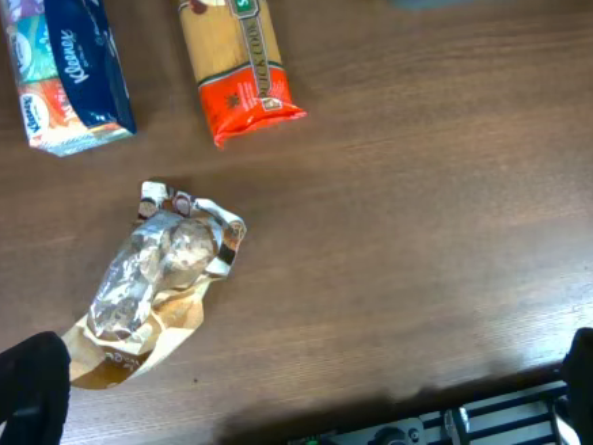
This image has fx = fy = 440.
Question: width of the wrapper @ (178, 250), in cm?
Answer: I'd put it at 9 cm.

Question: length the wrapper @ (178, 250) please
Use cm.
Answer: 18 cm, roughly.

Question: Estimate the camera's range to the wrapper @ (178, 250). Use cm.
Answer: It's about 36 cm away.

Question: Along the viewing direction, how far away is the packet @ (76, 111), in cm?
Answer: I'd estimate 36 cm.

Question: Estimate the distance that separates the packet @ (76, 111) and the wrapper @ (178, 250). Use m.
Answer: 0.14 m or so.

